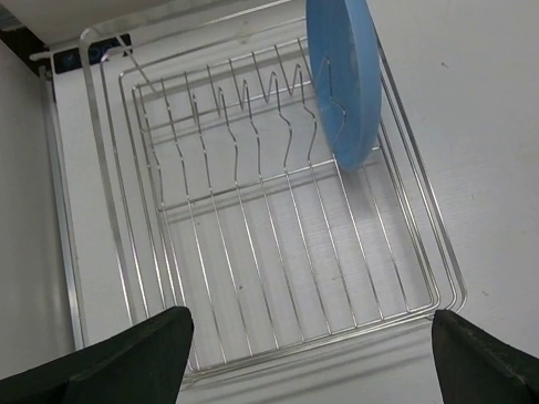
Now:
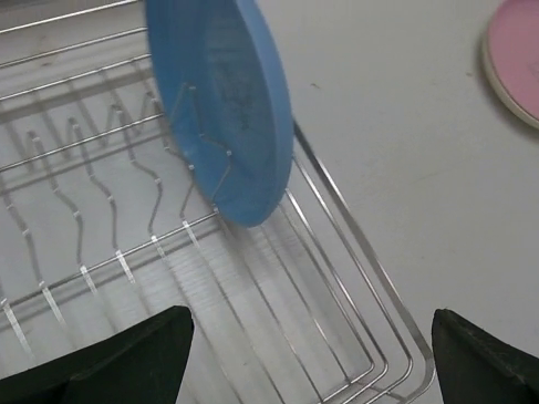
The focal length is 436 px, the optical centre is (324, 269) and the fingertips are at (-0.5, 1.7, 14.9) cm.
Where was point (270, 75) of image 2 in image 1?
[362, 55]
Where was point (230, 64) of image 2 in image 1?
[352, 47]
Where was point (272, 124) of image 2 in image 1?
[360, 92]
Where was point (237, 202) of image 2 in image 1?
[344, 151]
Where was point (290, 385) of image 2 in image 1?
[362, 302]
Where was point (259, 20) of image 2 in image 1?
[365, 14]
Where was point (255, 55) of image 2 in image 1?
[354, 41]
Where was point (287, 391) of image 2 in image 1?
[358, 305]
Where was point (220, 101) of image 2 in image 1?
[347, 73]
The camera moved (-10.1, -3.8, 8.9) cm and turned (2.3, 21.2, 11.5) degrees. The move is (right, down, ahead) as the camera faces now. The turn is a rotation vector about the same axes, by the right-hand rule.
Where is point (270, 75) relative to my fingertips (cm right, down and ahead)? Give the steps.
In image 1: (362, 55)
Lens distortion: small
Without the rotation = (362, 55) rotated by (-2.3, -21.2, -11.5) degrees = (155, 78)
Shift in x = 155 - 270 = -115 px
Pixels from centre = 155 - 324 = -169 px
Depth = (focal length * move right - pixels from centre * move ahead) / shift = (436 * (-10.1) - (-169) * 8.9) / (-115) = (-4403.6 - (-1504.1)) / (-115) = -2899.5 / (-115) = 25.2 cm
Right of the camera = (x - centre x) * depth / focal length = (270 - 324) * 25.2 / 436 = -3.1 cm
Down from the camera = (y - centre y) * depth / focal length = (75 - 269) * 25.2 / 436 = -11.2 cm
From the fingertips = (right, down, depth) - fingertips = (-3.1, -11.2, 25.2) - (-0.5, 1.7, 14.9) = (-2.6, -12.9, 10.3) cm
Between the fingers? no
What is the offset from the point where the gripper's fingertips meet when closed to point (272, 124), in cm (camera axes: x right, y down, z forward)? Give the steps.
In image 1: (360, 92)
Lens distortion: small
Without the rotation = (360, 92) rotated by (-2.3, -21.2, -11.5) degrees = (160, 116)
Shift in x = 160 - 272 = -112 px
Pixels from centre = 160 - 324 = -164 px
Depth = (focal length * move right - pixels from centre * move ahead) / shift = (436 * (-10.1) - (-164) * 8.9) / (-112) = (-4403.6 - (-1459.6)) / (-112) = -2944 / (-112) = 26.3 cm
Right of the camera = (x - centre x) * depth / focal length = (272 - 324) * 26.3 / 436 = -3.1 cm
Down from the camera = (y - centre y) * depth / focal length = (124 - 269) * 26.3 / 436 = -8.7 cm
From the fingertips = (right, down, depth) - fingertips = (-3.1, -8.7, 26.3) - (-0.5, 1.7, 14.9) = (-2.6, -10.4, 11.4) cm
Between the fingers? no
